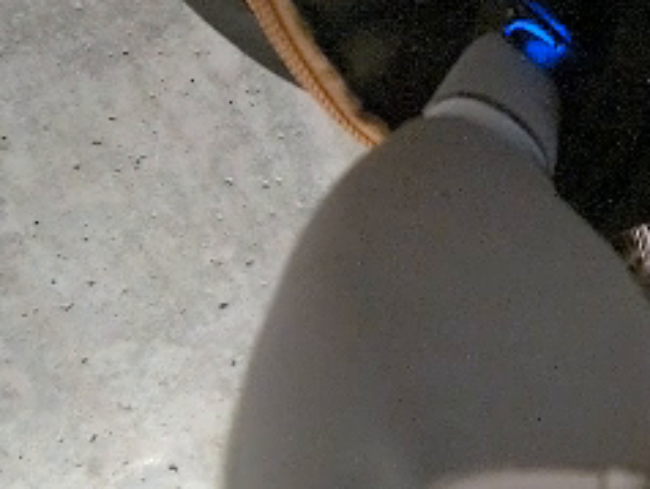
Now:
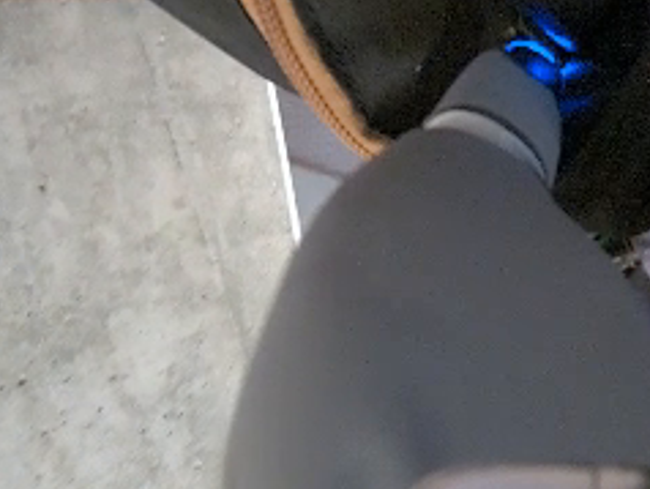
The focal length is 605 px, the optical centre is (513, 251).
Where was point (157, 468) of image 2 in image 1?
[246, 134]
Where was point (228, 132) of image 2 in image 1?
out of view
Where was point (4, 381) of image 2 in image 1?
[111, 50]
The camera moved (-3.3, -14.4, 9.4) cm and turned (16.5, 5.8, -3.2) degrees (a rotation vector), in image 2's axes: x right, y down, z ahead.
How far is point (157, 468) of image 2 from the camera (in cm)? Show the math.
Same point in image 1: (246, 134)
Lens distortion: small, but non-square pixels can throw off triangulation
Depth: about 61.5 cm
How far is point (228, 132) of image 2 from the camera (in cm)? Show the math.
Same point in image 1: out of view, so can't triangulate
Depth: about 67.6 cm
